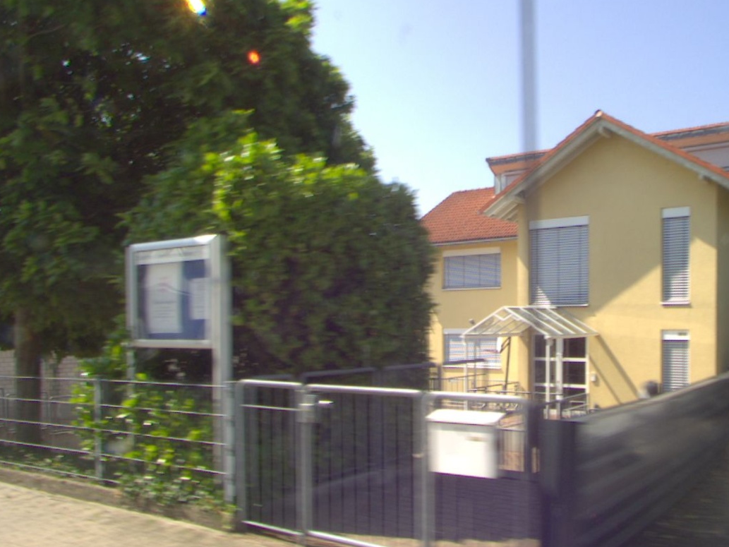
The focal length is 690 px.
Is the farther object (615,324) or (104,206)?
(615,324)

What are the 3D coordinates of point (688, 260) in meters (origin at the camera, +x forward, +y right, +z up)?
(17.57, 8.62, 0.38)

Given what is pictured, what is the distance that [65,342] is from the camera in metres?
11.3

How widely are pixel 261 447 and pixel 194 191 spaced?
198 cm

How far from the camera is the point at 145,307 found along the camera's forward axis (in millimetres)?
5962

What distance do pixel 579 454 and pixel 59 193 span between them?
1276 centimetres

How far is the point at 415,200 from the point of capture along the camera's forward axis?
23.0 ft

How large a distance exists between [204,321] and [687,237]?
1573 cm

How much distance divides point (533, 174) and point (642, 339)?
16.5 meters

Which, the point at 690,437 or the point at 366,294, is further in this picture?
the point at 366,294

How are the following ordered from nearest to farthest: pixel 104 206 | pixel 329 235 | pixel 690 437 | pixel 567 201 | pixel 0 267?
1. pixel 690 437
2. pixel 329 235
3. pixel 0 267
4. pixel 104 206
5. pixel 567 201

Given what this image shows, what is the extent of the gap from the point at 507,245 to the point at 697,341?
1156 cm

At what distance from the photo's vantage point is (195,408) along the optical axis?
5514mm

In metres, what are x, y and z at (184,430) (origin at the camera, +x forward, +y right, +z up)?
(5.44, -1.35, -1.15)

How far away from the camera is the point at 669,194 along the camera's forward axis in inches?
707

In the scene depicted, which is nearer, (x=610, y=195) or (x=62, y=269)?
(x=62, y=269)

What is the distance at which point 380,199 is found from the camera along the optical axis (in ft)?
21.8

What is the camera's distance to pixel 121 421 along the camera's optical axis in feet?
19.8

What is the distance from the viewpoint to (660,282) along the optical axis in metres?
17.9

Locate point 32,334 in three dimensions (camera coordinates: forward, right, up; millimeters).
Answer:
(8526, -3730, -701)

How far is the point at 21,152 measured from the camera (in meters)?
6.90

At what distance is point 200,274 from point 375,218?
166cm

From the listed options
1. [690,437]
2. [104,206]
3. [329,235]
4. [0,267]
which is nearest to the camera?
[690,437]
